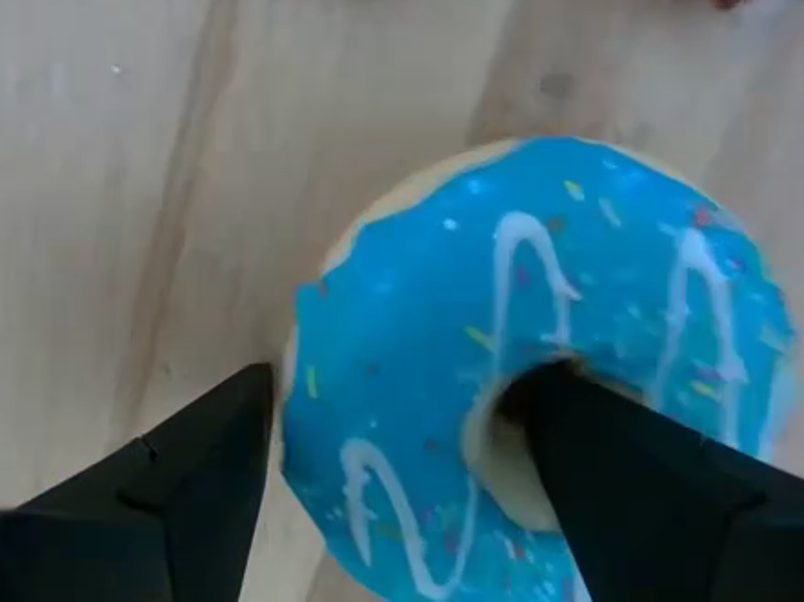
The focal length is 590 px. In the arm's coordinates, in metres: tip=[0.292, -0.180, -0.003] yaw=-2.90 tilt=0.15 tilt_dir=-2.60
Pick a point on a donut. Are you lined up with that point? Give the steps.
Donut: pixel (541, 253)
Spot straight below the gripper: (395, 383)
Error right in the picture ≈ 0.015 m
Error up in the picture ≈ 0.030 m
Picture right, in the arm's axes = (cos(yaw), sin(yaw)) = (cos(-2.90), sin(-2.90)) = (-0.971, -0.239)
Picture up, in the arm's axes = (-sin(yaw), cos(yaw)) = (0.239, -0.971)
Move = error right * picture right + error up * picture up = 0.015 * (-0.971, -0.239) + 0.030 * (0.239, -0.971) = (-0.007, -0.033) m
Target = tip + move = (0.292, -0.180) + (-0.007, -0.033) = (0.285, -0.213) m
Length of the move = sqrt((-0.007)^2 + (-0.033)^2) = 0.034 m
Lined up (within 0.02 m)? 0.034 >= 0.02, so no
